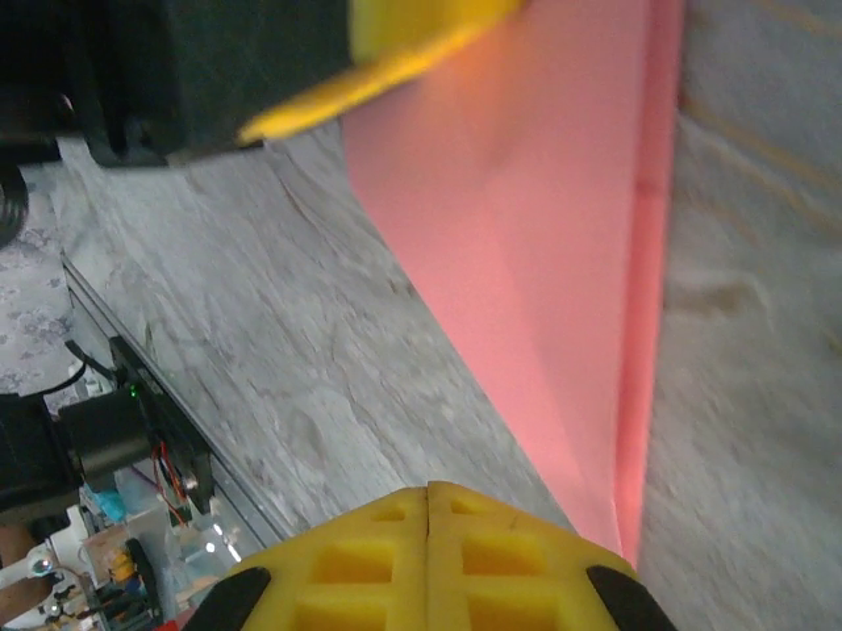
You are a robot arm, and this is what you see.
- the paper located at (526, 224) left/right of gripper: right
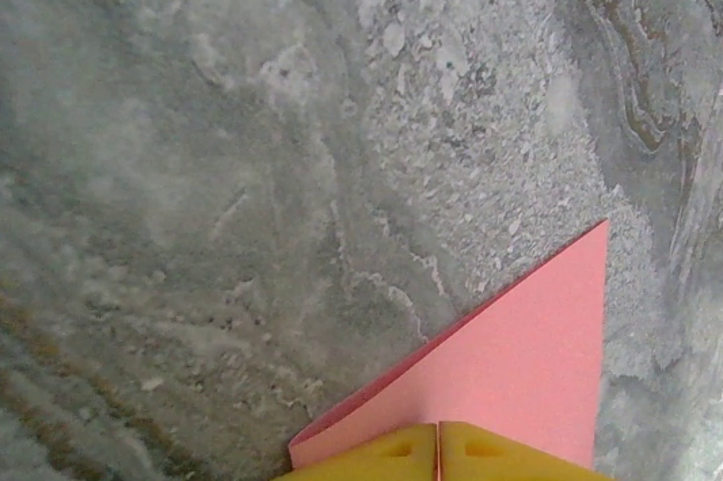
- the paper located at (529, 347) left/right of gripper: right
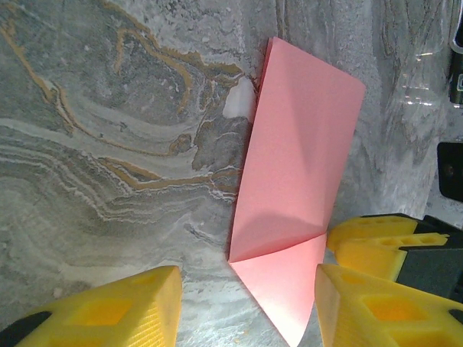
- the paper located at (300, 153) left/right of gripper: right
